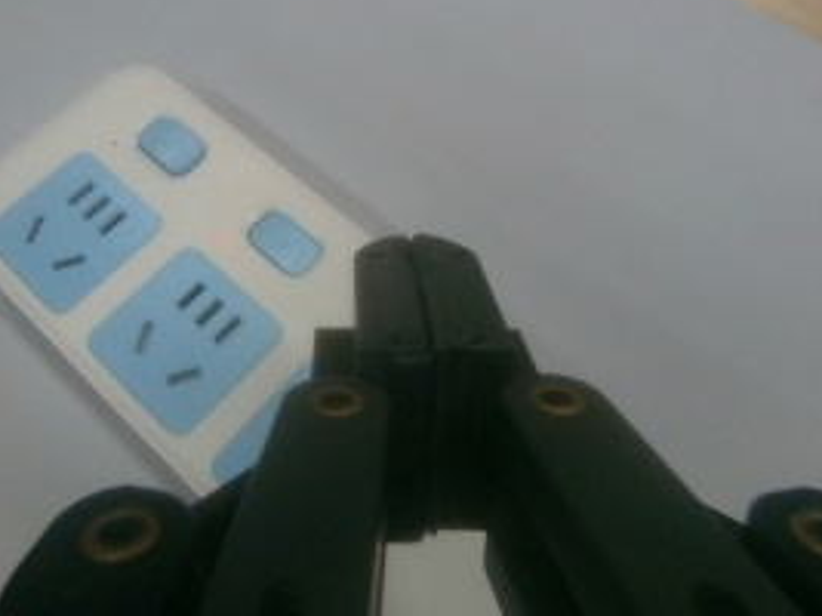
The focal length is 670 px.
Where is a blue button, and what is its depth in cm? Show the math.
Location: (287, 241)
Endpoints: (258, 218), (313, 267)
Span in the image = sqrt((313 - 258)^2 + (267 - 218)^2) = 74 px
Physical span ≈ 1.9 cm
Depth = focal length * physical span / span in the image = 670 * 1.9 / 74 = 17.2 cm
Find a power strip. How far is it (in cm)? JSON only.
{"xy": [100, 278], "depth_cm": 16.2}
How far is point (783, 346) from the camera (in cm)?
18.7
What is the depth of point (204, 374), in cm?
15.2
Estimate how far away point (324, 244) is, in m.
0.166
